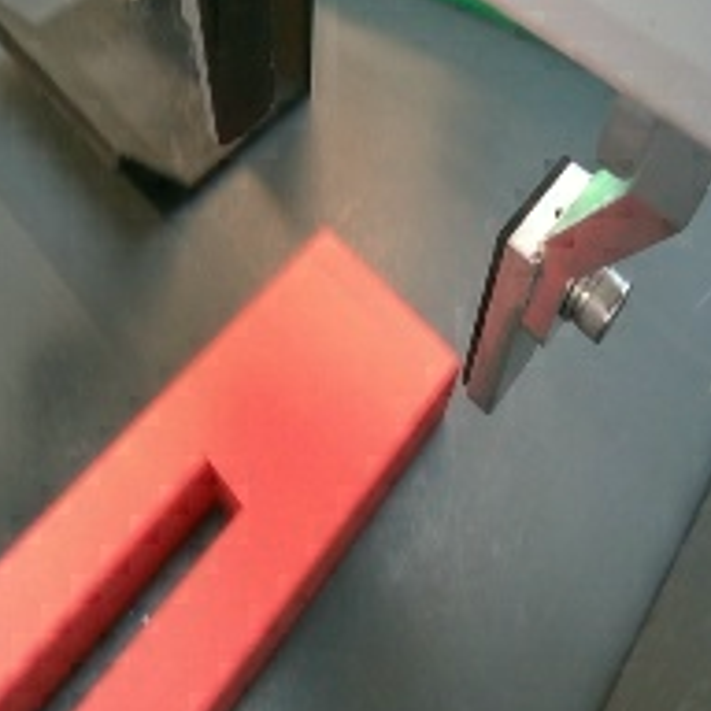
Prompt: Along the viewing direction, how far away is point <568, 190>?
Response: About 11.4 centimeters

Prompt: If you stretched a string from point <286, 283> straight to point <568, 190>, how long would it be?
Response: About 11.0 centimeters

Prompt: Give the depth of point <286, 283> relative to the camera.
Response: About 20.2 centimeters

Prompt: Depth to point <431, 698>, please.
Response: About 17.3 centimeters

